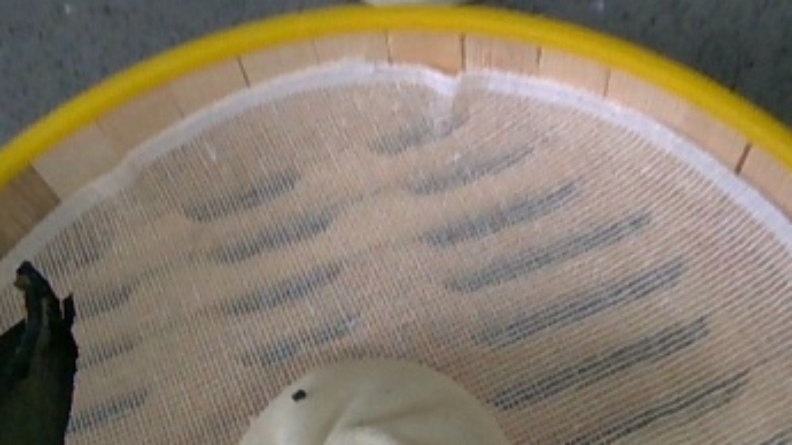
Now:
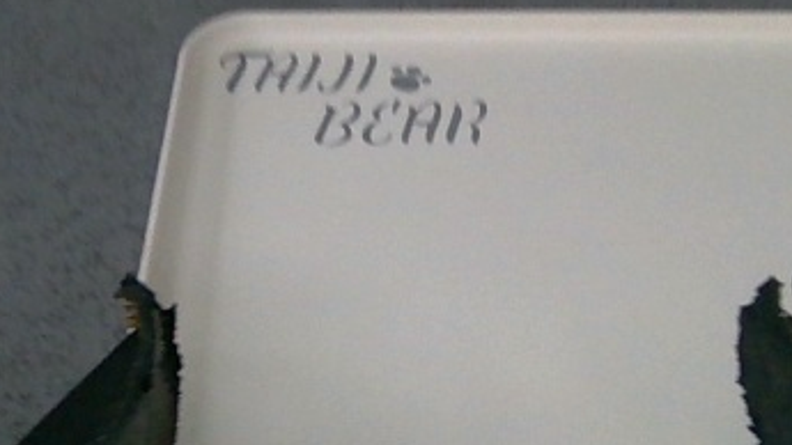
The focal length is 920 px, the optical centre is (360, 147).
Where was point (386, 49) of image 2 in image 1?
out of view
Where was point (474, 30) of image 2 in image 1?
out of view
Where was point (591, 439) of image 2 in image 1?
out of view
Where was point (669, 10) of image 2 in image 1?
out of view
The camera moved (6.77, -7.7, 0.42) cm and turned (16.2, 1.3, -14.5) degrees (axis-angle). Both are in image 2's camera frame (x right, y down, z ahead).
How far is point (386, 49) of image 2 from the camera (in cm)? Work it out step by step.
Match in image 1: out of view, so can't triangulate
Estimated depth ≈ 53.2 cm
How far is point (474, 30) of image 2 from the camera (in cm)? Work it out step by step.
Match in image 1: out of view, so can't triangulate
Estimated depth ≈ 53.7 cm
